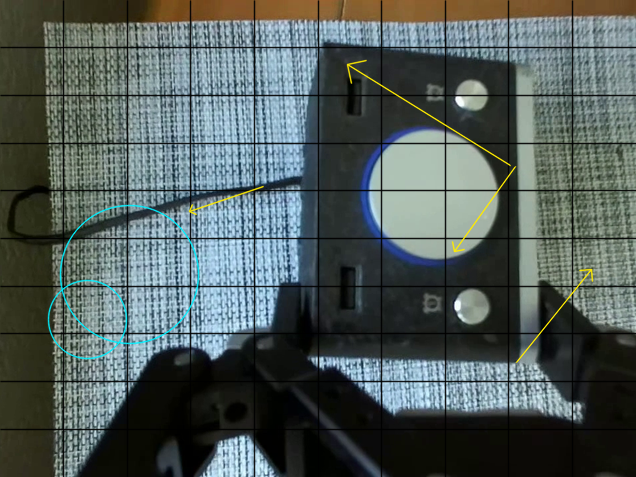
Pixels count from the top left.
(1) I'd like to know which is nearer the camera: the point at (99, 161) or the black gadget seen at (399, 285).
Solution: the black gadget seen at (399, 285)
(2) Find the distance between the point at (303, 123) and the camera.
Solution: 216 millimeters
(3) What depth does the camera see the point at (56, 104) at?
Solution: 207 millimeters
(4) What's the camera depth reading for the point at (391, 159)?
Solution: 148 millimeters
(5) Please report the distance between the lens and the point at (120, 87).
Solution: 210 millimeters
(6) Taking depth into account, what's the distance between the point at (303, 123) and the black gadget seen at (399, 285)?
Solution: 103 millimeters
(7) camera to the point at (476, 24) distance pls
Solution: 232 millimeters
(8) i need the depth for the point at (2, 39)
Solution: 240 millimeters
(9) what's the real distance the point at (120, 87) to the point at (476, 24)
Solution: 166 millimeters
